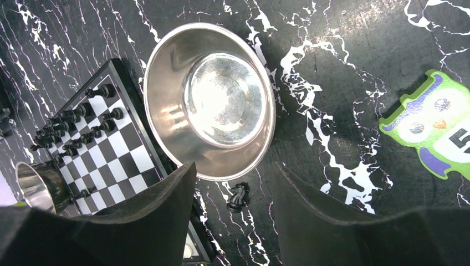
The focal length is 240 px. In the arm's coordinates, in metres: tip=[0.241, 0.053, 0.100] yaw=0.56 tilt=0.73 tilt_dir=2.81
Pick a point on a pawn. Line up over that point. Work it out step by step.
Pawn: pixel (116, 113)
Where the gripper would land: (263, 144)
Error right in the image ≈ -0.204 m
Error up in the image ≈ -0.001 m
Image right, in the arm's axes = (cos(yaw), sin(yaw)) = (cos(0.56), sin(0.56)) = (0.847, 0.531)
Image up, in the arm's axes = (-sin(yaw), cos(yaw)) = (-0.531, 0.847)
Move = error right × image right + error up × image up = -0.204 × (0.847, 0.531) + (-0.001) × (-0.531, 0.847) = (-0.172, -0.109) m
Target = tip + move = (0.241, 0.053) + (-0.172, -0.109) = (0.069, -0.056) m
Distance to move = √((-0.172)² + (-0.109)²) = 0.204 m
Lined up to begin with (within 0.02 m)? 0.204 ≥ 0.02, so no
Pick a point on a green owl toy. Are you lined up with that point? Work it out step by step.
Green owl toy: pixel (428, 124)
Where the gripper would land: (263, 144)
Error right in the image ≈ 0.103 m
Error up in the image ≈ 0.025 m
Image right, in the arm's axes = (cos(yaw), sin(yaw)) = (cos(0.56), sin(0.56)) = (0.847, 0.531)
Image up, in the arm's axes = (-sin(yaw), cos(yaw)) = (-0.531, 0.847)
Move = error right × image right + error up × image up = 0.103 × (0.847, 0.531) + 0.025 × (-0.531, 0.847) = (0.074, 0.076) m
Target = tip + move = (0.241, 0.053) + (0.074, 0.076) = (0.315, 0.129) m
Distance to move = √(0.074² + 0.076²) = 0.106 m
Lined up (within 0.02 m)? 0.106 ≥ 0.02, so no
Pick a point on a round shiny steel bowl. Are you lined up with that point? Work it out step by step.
Round shiny steel bowl: pixel (209, 97)
Where the gripper would land: (263, 144)
Error right in the image ≈ -0.078 m
Error up in the image ≈ 0.026 m
Image right, in the arm's axes = (cos(yaw), sin(yaw)) = (cos(0.56), sin(0.56)) = (0.847, 0.531)
Image up, in the arm's axes = (-sin(yaw), cos(yaw)) = (-0.531, 0.847)
Move = error right × image right + error up × image up = -0.078 × (0.847, 0.531) + 0.026 × (-0.531, 0.847) = (-0.080, -0.019) m
Target = tip + move = (0.241, 0.053) + (-0.080, -0.019) = (0.161, 0.034) m
Distance to move = √((-0.080)² + (-0.019)²) = 0.082 m
Lined up (within 0.02 m)? 0.082 ≥ 0.02, so no
